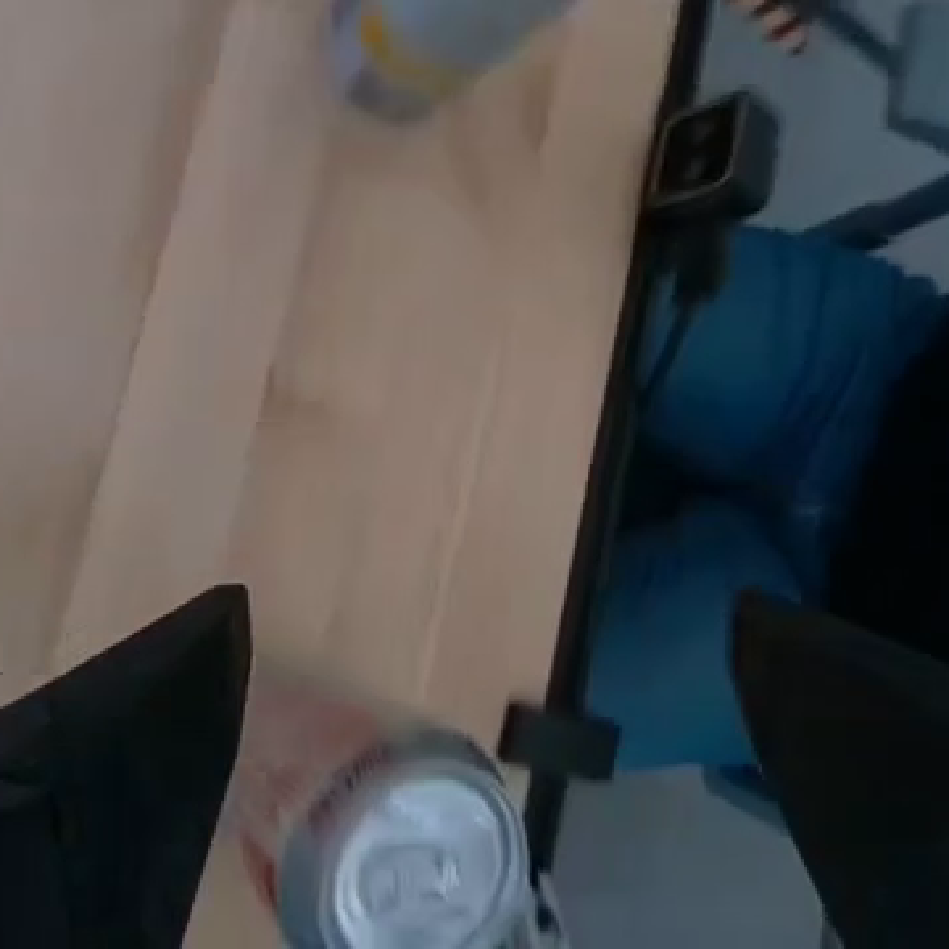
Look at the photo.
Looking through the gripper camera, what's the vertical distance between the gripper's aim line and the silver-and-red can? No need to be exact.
0.09 m down relative to the gripper axis.
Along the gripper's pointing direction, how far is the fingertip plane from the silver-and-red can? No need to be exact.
0.06 m from the fingertips.
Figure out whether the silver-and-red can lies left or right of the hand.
I'm going with left.
